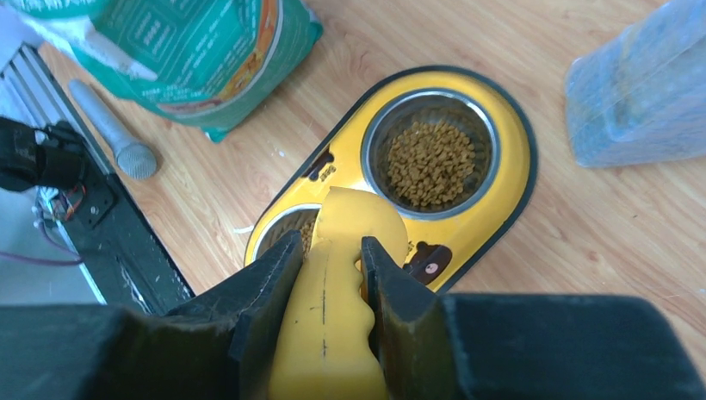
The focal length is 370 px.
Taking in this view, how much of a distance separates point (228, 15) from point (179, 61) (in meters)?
0.05

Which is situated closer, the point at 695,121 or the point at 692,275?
the point at 695,121

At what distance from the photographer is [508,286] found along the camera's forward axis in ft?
1.21

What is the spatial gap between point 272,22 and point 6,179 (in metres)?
0.41

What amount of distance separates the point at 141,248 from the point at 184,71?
0.33 meters

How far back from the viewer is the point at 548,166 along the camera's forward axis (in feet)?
1.21

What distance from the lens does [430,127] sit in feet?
1.31

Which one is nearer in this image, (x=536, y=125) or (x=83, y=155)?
(x=536, y=125)

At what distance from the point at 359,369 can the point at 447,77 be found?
0.36 m

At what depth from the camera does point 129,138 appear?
50.9 cm

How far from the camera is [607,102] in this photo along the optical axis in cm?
29.2

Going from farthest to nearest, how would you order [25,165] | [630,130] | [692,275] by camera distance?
[25,165], [692,275], [630,130]

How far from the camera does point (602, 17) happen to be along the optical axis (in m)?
0.37

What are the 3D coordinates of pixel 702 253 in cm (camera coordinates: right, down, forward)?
(30.3, 4.6, 32.3)

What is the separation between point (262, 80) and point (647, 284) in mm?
413

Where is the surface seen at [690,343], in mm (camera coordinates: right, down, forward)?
(286, 122, 318)

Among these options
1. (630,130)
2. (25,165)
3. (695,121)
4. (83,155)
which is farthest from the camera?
(83,155)

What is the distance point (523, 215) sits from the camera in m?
0.37

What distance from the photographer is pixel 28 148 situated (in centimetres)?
47.3

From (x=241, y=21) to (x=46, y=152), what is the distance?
1.357ft

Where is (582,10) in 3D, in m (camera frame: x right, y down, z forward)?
(0.235, -0.194, 0.377)

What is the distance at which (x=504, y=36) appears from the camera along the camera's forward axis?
398 mm

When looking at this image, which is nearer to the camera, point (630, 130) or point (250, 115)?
point (630, 130)
